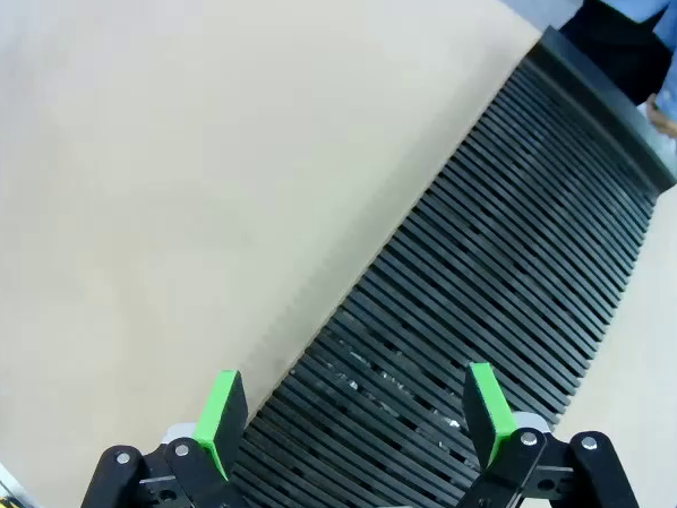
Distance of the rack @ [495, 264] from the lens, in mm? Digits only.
254
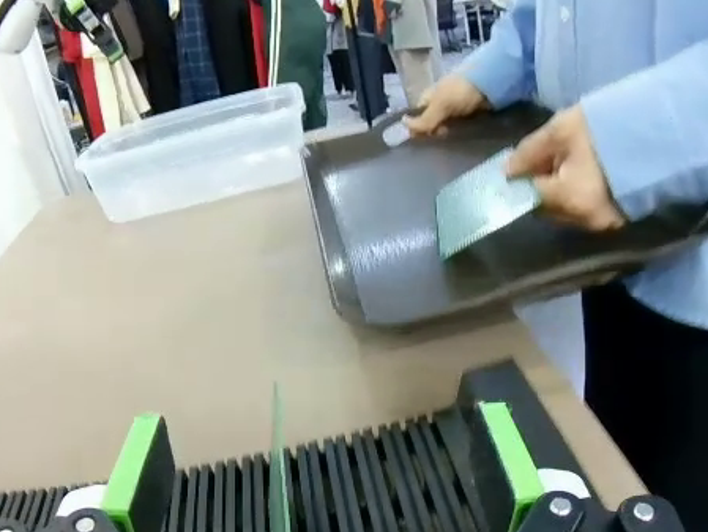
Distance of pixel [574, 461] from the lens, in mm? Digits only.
232
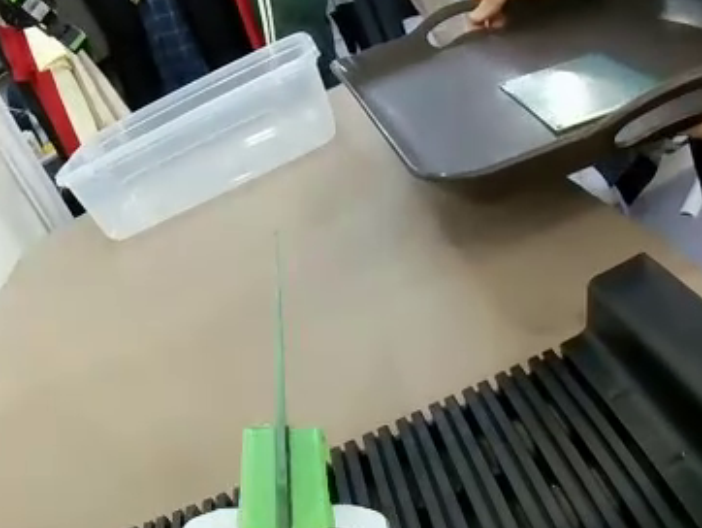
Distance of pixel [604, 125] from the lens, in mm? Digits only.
344
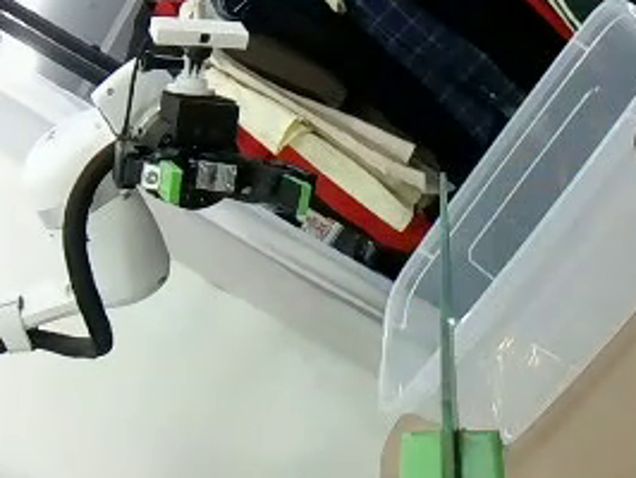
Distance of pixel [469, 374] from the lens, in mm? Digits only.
564
